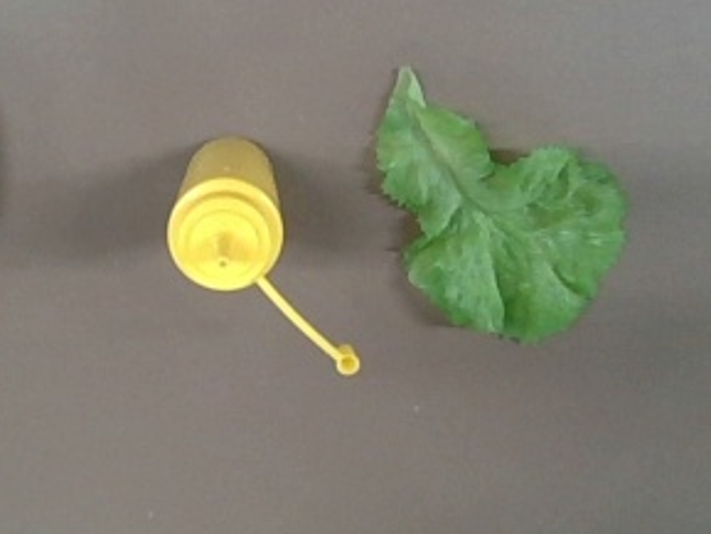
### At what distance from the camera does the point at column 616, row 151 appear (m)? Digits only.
0.543

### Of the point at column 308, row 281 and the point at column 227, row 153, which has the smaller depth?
point at column 227, row 153

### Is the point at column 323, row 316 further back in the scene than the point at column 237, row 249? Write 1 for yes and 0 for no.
1

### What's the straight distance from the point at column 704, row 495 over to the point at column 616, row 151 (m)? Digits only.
0.225

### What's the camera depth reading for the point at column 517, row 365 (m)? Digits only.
0.573

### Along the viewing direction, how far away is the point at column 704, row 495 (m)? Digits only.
0.611

